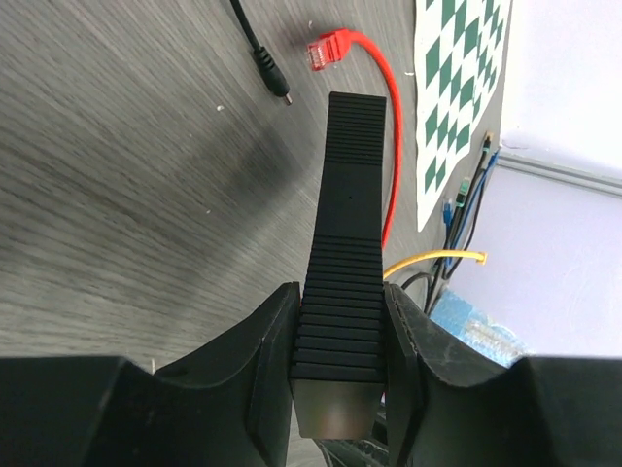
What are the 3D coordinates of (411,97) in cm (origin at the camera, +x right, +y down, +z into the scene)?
(8.9, -12.0, 36.6)

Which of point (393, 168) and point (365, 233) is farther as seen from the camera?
point (393, 168)

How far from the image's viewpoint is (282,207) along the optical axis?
0.244 m

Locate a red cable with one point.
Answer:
(397,122)

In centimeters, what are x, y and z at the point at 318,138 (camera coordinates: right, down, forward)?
(0.5, -5.7, 25.3)

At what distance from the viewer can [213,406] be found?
4.9 centimetres

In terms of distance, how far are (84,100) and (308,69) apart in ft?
0.401

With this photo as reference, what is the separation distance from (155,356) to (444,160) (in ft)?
1.455

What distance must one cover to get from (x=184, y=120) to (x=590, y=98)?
0.804 meters

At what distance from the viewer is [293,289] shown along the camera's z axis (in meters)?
0.128

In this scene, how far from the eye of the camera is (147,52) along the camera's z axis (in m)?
0.143

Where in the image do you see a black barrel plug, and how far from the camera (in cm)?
(265, 68), 18.7 cm

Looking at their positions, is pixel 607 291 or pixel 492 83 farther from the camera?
pixel 607 291

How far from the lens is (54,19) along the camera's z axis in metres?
0.118

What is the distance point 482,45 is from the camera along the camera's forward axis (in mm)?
513

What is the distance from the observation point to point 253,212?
0.221m

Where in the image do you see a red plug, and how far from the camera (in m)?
[325, 47], 0.205 m

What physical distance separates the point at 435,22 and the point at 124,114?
304 mm

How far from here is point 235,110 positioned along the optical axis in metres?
0.186
